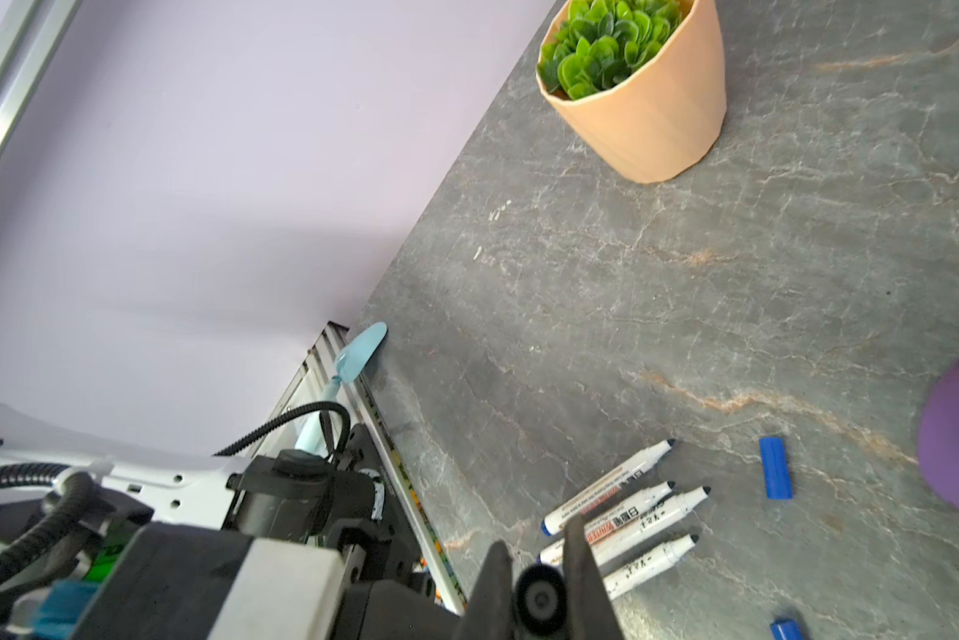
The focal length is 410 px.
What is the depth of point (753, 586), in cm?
25.1
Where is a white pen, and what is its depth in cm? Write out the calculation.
Pixel: (645, 459)
Opposite edges: (542, 530), (674, 440)
Apparent size = √((674 - 542)² + (530 - 440)²) = 160 px
Actual size ≈ 12.5 cm
Distance = focal length × actual size / apparent size = 410 × 12.5 / 160 = 32.0 cm
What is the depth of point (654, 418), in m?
0.318
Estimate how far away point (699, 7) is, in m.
0.261
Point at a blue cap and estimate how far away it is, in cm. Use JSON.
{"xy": [780, 489], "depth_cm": 25.1}
